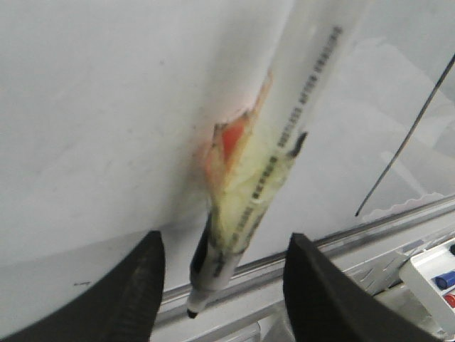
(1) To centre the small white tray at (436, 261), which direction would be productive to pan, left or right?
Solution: right
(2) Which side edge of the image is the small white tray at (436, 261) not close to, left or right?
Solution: left
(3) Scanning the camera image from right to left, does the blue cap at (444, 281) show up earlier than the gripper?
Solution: yes
